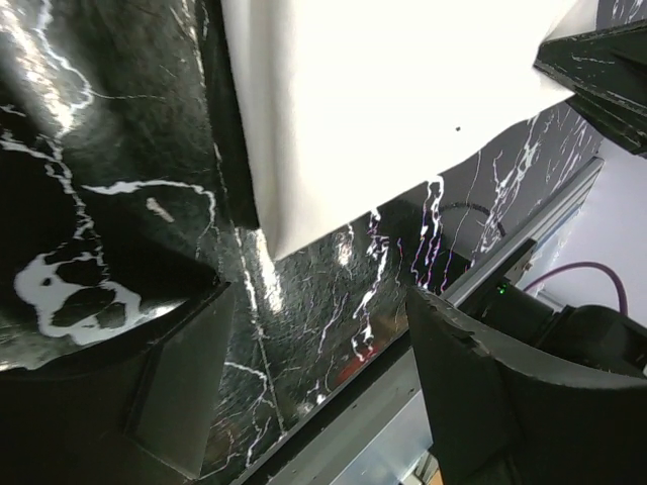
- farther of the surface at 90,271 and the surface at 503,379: surface at 90,271
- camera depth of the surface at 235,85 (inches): 4.5
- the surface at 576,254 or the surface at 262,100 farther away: surface at 576,254
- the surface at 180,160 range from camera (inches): 4.5
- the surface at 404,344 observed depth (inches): 13.9
